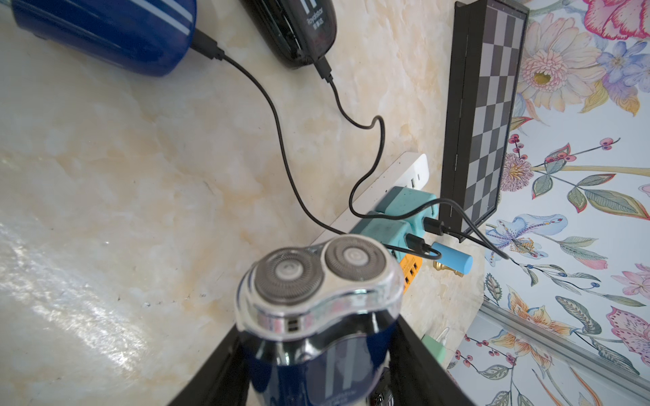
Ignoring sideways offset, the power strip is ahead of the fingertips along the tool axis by 7.1 inches.
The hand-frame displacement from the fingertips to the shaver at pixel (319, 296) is 0.0 inches to the left, 1.4 inches up and 0.7 inches back.
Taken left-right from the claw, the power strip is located 3.8 inches to the right.
